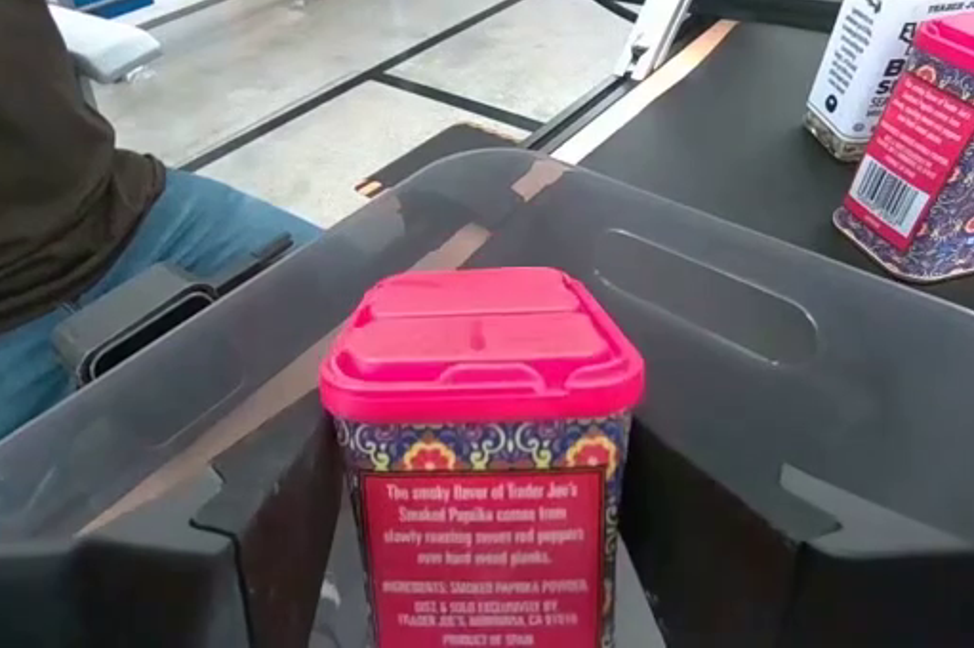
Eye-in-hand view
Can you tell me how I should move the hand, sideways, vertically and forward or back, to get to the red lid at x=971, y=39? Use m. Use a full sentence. In gripper coordinates, the offset from the fingertips to the red lid at x=971, y=39 is 0.161 metres to the right, 0.066 metres up and 0.109 metres forward.
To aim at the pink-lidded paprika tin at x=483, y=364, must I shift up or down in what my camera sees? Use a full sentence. In the gripper's camera frame, the direction toward the pink-lidded paprika tin at x=483, y=364 is up.
